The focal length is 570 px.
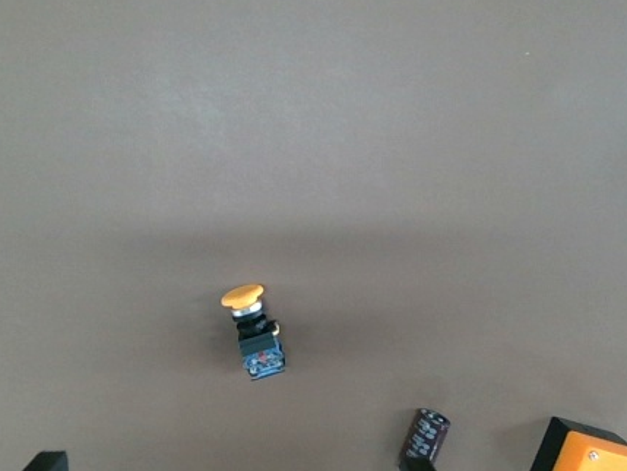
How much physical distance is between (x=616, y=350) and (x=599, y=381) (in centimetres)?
3.3

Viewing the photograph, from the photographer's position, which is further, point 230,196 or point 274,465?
point 274,465

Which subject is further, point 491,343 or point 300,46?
point 491,343

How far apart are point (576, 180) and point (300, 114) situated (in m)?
0.256

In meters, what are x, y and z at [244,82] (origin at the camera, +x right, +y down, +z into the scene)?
(-0.060, -0.131, 0.492)

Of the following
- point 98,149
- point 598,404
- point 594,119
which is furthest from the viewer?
point 598,404

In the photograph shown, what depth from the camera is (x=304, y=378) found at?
0.531 m

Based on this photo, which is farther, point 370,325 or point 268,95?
point 370,325

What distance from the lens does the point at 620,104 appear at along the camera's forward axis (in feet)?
1.711

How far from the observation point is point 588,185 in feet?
1.735

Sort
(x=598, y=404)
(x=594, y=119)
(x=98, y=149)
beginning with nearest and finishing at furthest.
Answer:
(x=98, y=149) → (x=594, y=119) → (x=598, y=404)

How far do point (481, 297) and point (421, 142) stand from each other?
0.154 metres

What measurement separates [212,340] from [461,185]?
0.875ft

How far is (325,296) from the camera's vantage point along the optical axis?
522 mm

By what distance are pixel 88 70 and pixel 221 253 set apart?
0.637 ft

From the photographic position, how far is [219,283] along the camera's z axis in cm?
51.2

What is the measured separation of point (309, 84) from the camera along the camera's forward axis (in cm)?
49.6

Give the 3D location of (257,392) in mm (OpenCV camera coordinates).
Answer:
(-53, 149, 529)

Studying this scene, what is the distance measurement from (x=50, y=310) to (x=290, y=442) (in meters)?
0.258

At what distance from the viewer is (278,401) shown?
53.2cm

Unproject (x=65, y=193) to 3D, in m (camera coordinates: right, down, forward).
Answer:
(-0.221, -0.037, 0.490)

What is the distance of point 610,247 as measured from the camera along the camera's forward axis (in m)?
0.539

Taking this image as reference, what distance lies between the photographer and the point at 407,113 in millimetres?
507
